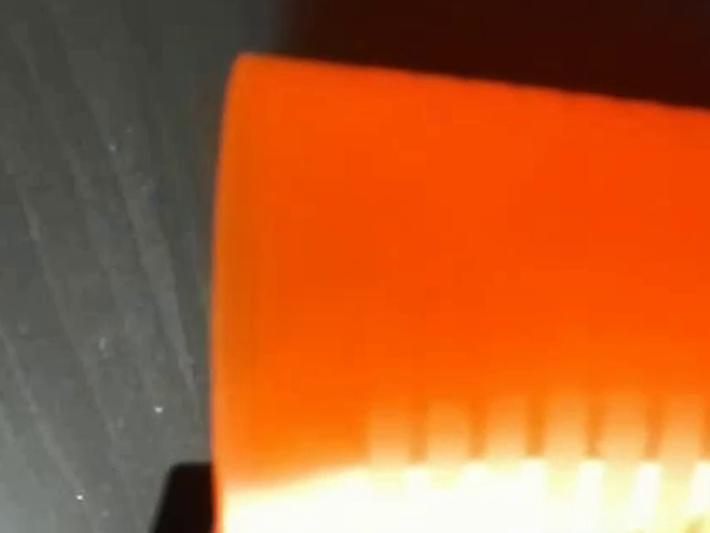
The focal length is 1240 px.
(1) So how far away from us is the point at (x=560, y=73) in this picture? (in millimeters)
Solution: 190 mm
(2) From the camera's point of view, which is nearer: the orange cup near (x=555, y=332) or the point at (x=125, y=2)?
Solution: the orange cup near (x=555, y=332)
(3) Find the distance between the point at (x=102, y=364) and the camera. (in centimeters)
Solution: 24 cm
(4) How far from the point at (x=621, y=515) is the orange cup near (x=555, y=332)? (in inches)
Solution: 1 in
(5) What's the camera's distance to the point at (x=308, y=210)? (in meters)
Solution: 0.13 m
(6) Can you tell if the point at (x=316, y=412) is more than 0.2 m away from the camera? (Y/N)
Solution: N
